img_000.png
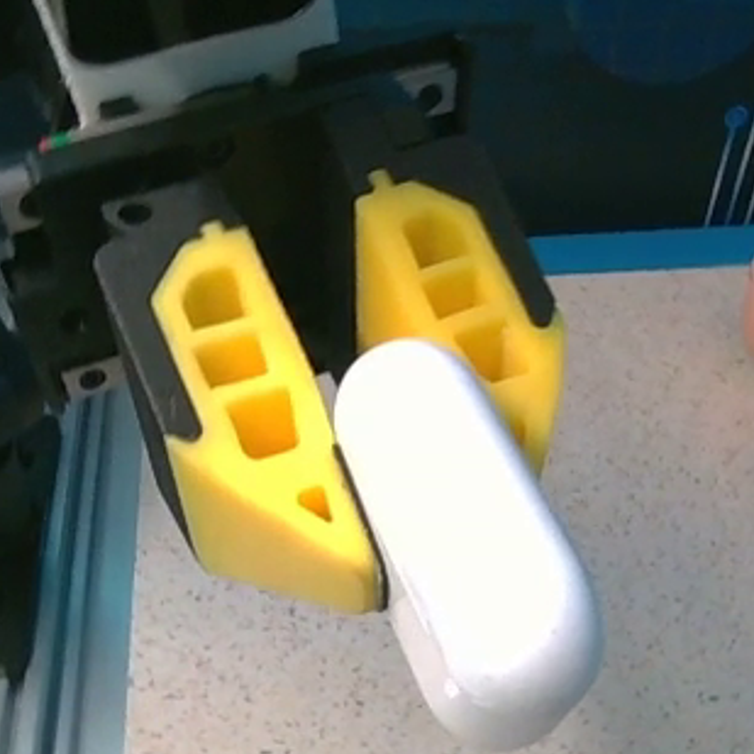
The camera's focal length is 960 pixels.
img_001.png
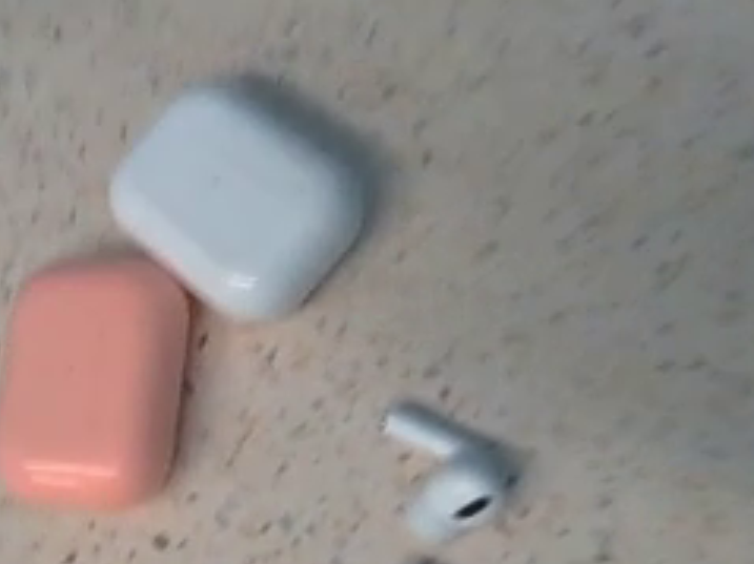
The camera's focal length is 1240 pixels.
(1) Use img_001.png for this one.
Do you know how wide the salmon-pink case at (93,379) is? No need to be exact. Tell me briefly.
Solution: Somewhere near 44 mm.
